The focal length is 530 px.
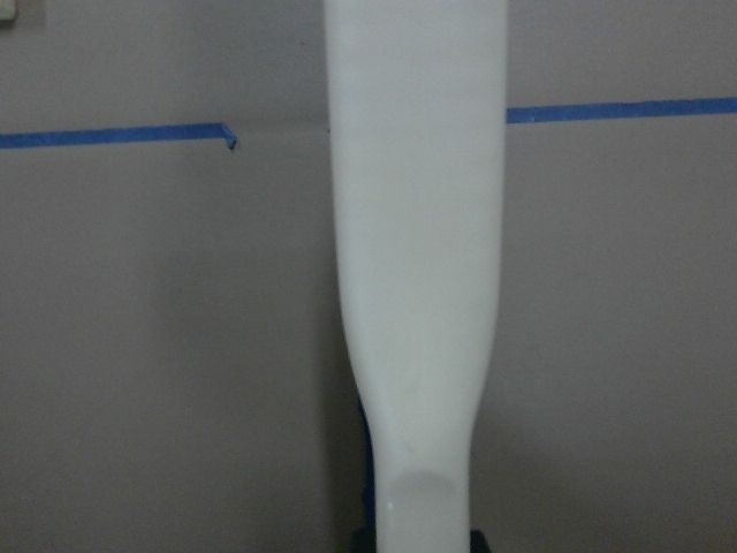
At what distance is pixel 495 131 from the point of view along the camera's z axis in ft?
0.362

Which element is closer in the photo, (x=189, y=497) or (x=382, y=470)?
(x=382, y=470)

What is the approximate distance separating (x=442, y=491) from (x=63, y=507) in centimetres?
38.2

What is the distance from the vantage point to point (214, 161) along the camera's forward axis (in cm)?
35.6

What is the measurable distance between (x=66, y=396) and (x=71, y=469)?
0.055 meters

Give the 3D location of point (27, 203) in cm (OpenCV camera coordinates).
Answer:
(-23.6, -4.9, 36.5)

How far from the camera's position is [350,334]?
119 mm

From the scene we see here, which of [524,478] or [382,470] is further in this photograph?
[524,478]

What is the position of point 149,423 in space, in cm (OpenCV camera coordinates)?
(-15.7, 10.6, 38.0)

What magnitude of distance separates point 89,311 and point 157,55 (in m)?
0.180

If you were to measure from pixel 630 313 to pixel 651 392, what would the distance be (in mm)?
57

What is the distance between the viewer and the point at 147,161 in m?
0.358

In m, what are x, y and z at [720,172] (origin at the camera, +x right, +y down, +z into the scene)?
(0.226, -0.066, 0.343)

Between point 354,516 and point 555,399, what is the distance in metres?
0.165

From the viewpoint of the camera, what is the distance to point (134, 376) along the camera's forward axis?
0.376m

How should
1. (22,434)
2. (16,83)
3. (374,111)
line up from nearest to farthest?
(374,111) < (16,83) < (22,434)

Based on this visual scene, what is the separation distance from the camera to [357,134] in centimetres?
10.9

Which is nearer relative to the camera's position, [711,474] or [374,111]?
[374,111]

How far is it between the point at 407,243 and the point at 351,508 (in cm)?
32.1

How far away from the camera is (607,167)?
0.345m

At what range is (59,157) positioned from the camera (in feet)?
1.184

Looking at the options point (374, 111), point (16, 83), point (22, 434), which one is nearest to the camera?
point (374, 111)

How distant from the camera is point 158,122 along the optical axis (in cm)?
35.5
